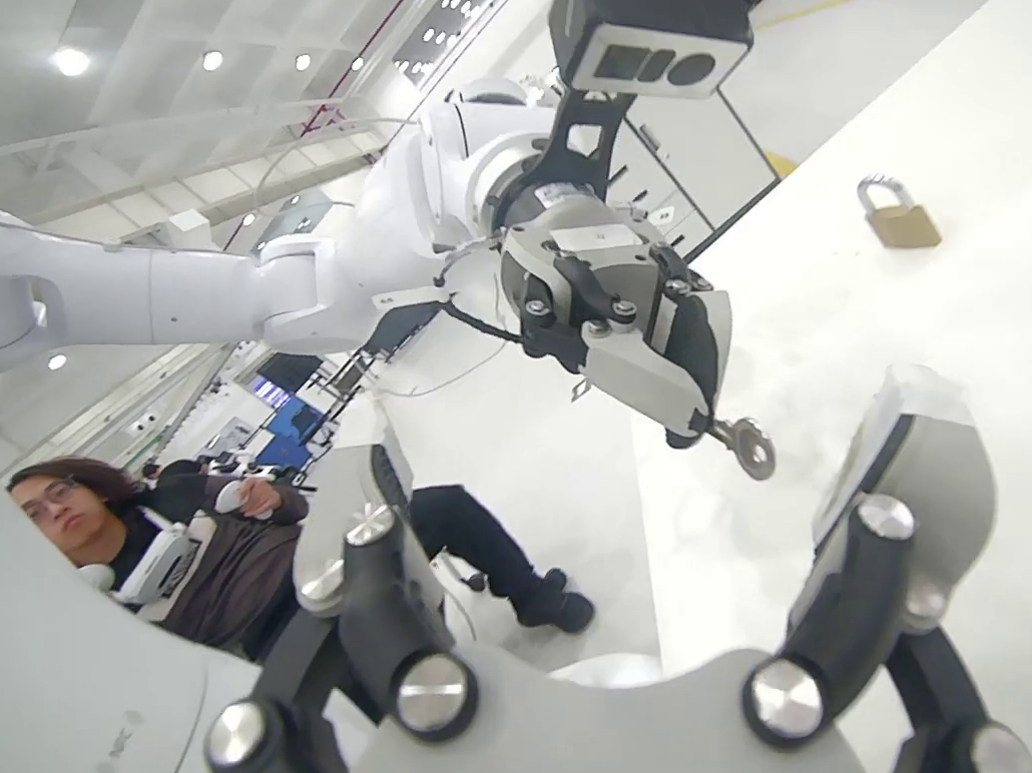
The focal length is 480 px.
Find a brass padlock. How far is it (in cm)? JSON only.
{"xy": [900, 215], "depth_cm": 32.4}
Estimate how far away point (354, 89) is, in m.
5.883
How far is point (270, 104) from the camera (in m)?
5.345
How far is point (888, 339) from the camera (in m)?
0.303
